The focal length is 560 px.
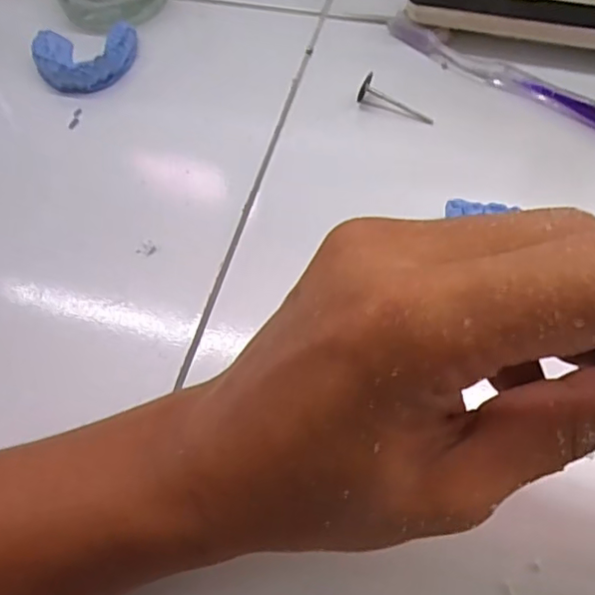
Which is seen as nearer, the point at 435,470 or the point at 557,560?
the point at 435,470

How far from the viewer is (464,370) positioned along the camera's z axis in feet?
0.39

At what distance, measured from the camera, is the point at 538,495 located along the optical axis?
211mm

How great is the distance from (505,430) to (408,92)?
0.25 meters

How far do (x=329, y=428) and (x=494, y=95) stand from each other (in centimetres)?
26.6

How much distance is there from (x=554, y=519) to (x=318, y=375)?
13.7 cm

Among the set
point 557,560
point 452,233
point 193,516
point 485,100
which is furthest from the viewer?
point 485,100

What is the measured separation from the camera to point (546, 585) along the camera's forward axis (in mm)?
199

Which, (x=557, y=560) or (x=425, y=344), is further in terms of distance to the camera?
(x=557, y=560)

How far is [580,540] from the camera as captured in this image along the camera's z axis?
206mm

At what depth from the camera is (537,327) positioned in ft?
0.36

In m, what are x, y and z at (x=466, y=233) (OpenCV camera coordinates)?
(0.041, -0.015, 0.135)

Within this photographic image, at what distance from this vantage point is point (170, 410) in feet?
0.58

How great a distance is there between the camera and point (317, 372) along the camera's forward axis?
0.420 feet

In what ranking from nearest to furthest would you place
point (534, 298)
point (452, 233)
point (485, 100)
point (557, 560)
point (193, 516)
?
point (534, 298)
point (452, 233)
point (193, 516)
point (557, 560)
point (485, 100)

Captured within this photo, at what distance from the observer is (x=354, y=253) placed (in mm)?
133

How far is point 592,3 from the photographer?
11.62 inches

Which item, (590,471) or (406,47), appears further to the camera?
(406,47)

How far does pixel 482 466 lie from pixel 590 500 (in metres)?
0.10

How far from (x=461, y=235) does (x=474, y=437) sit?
0.167 feet

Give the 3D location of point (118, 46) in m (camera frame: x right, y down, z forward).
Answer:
(-0.110, -0.154, 0.344)

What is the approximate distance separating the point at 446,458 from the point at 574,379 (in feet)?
0.13

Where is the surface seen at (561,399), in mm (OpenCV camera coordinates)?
(67, 26, 142)
